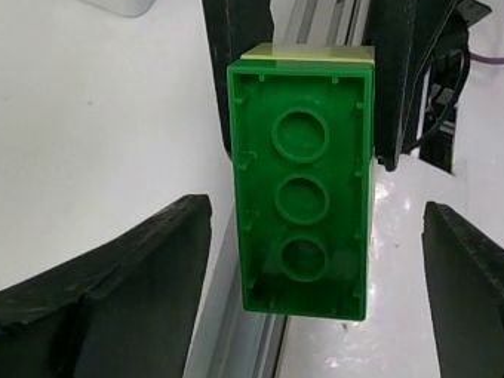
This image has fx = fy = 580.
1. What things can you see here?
I can see a green toy brick, a yellowish piece behind it, black gripper-like parts, a metal strip, some cables and pale surfaces.
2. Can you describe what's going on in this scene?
A green toy brick is seen with its hollow underside facing the camera, with a paler yellowish piece just behind its top edge. Black gripper-like parts surround it, and pale surfaces with a metal strip between them fill the background.
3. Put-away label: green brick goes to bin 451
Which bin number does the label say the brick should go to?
The label says it should go to bin 451.
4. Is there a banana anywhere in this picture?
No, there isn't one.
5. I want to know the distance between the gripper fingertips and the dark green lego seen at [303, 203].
0.7 centimetres
